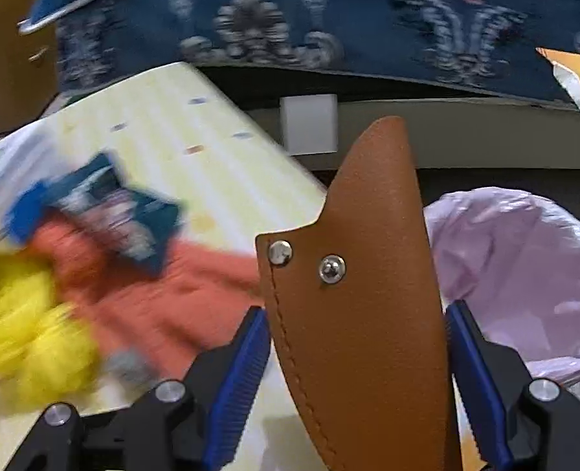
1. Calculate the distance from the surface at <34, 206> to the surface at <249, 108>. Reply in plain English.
Around 0.471 m, point to point.
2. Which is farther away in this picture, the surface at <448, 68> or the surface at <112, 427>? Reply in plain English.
The surface at <448, 68> is further.
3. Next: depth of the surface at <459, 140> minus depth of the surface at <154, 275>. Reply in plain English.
Roughly 0.439 m.
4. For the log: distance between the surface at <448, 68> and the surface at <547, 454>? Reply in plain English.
Best guess: 0.571 m.
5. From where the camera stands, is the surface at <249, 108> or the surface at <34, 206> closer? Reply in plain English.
The surface at <34, 206> sits closer.
